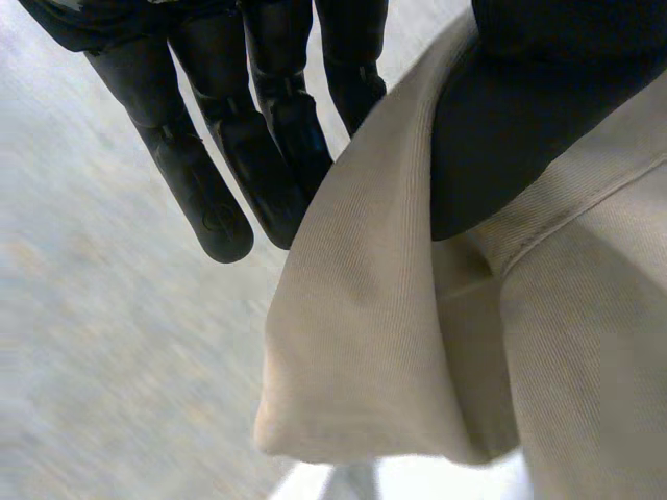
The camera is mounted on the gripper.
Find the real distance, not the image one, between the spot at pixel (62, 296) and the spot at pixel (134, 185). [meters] 0.165 meters
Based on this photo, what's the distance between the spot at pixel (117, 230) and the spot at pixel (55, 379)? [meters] 0.196 meters
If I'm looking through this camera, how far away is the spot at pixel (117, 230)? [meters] 0.530 meters
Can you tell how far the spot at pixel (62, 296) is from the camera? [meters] 0.505 meters
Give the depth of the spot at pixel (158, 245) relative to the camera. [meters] 0.542 meters
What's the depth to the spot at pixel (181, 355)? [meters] 0.535 meters
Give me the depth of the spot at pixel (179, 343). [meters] 0.537 meters
